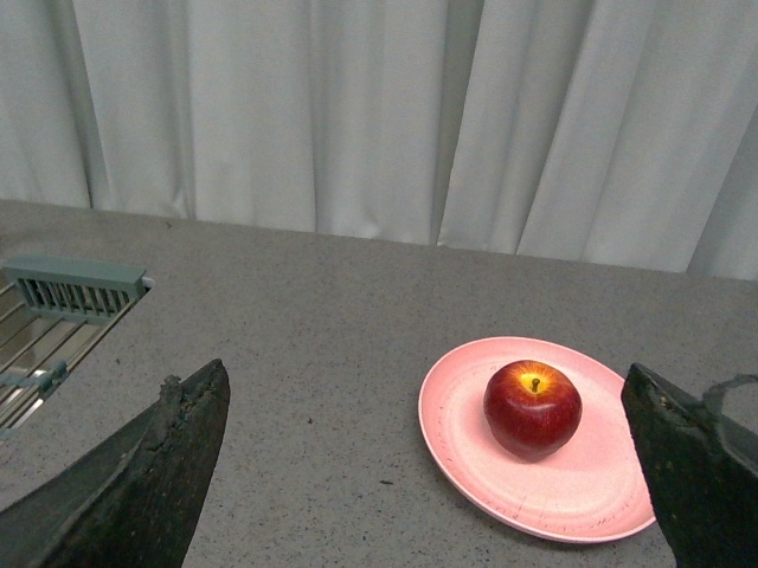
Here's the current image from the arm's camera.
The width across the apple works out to 7.9 centimetres.
